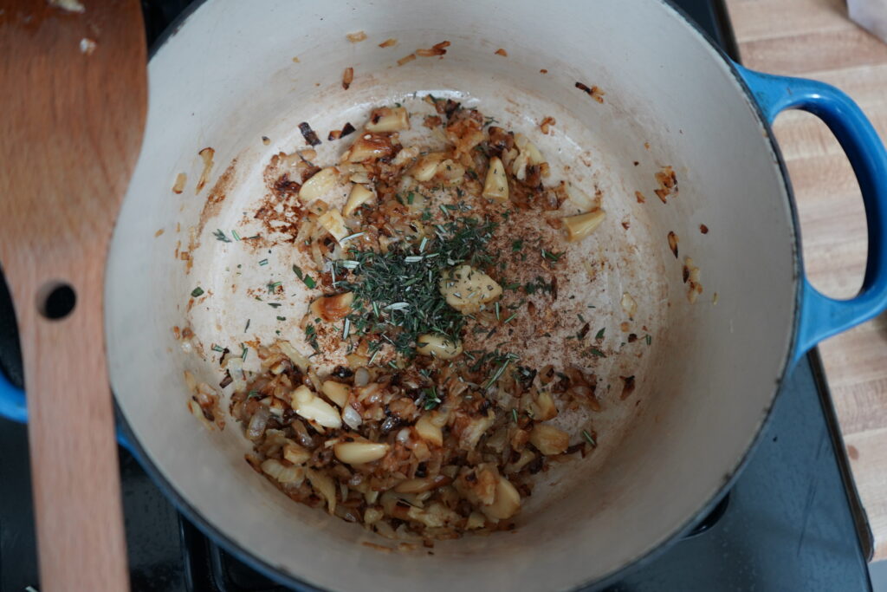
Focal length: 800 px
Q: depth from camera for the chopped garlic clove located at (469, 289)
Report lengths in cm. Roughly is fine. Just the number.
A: 33
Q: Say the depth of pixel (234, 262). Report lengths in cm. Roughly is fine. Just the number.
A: 35
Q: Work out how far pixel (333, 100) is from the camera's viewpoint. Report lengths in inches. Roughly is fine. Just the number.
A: 14
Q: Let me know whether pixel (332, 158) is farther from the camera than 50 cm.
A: nope
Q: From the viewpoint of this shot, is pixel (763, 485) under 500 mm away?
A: yep
